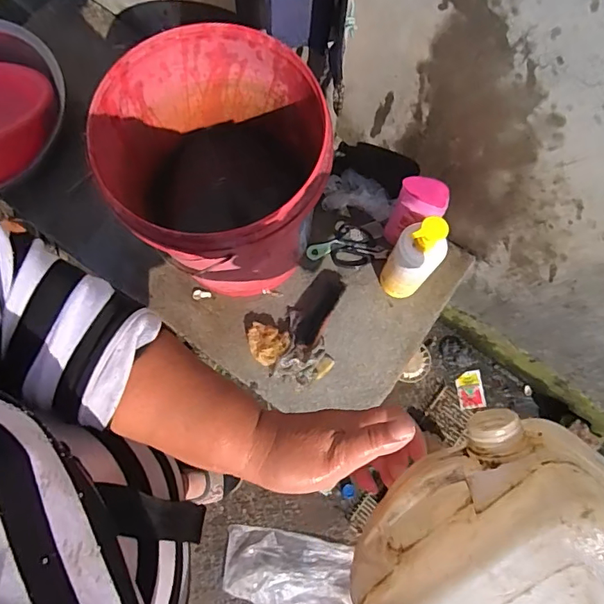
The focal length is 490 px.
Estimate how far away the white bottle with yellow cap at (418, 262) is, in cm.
83.5
